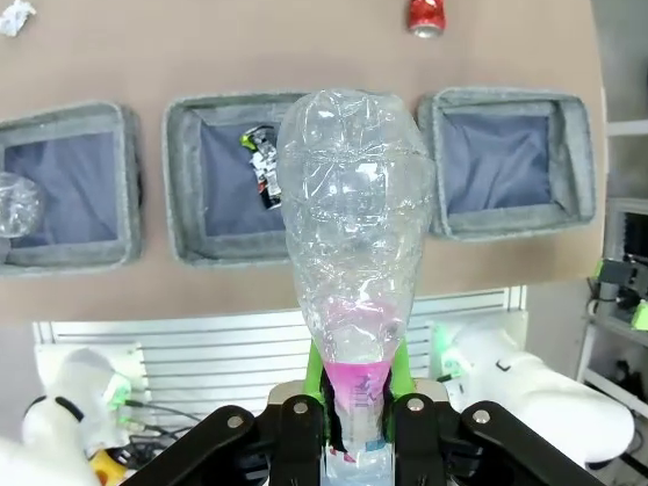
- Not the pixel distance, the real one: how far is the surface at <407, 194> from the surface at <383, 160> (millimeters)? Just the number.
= 11
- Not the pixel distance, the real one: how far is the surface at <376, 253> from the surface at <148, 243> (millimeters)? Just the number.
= 550
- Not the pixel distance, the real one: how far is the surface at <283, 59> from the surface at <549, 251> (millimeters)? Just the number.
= 559
